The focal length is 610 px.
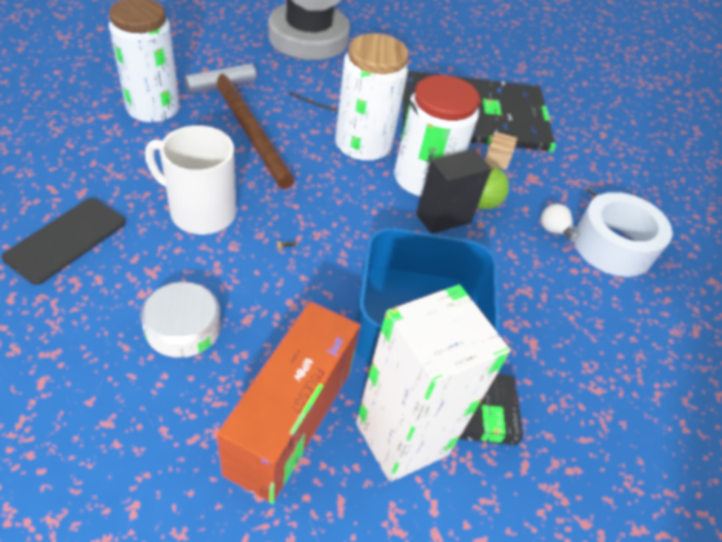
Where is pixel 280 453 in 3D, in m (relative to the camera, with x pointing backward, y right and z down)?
(-0.501, -0.068, 0.155)

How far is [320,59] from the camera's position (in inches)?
42.56

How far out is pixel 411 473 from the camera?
606mm

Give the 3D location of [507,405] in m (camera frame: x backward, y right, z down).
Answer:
(-0.649, 0.156, 0.145)

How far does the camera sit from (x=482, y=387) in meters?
0.513

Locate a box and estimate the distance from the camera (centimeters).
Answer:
[427, 379], 45.9 centimeters

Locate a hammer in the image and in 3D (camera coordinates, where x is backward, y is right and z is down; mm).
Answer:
[242, 114], at (-919, -177, -230)

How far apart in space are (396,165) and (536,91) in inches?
13.48

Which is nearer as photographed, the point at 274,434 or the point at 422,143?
the point at 274,434

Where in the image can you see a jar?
(371,96)

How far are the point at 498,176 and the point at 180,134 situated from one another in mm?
419

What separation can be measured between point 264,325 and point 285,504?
213 millimetres

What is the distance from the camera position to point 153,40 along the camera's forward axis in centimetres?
82.7

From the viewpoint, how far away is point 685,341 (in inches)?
30.31

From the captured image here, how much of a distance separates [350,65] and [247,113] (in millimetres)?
183

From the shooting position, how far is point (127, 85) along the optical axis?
2.866 feet

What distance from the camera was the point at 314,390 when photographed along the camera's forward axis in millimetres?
546

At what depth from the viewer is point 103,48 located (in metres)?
1.030
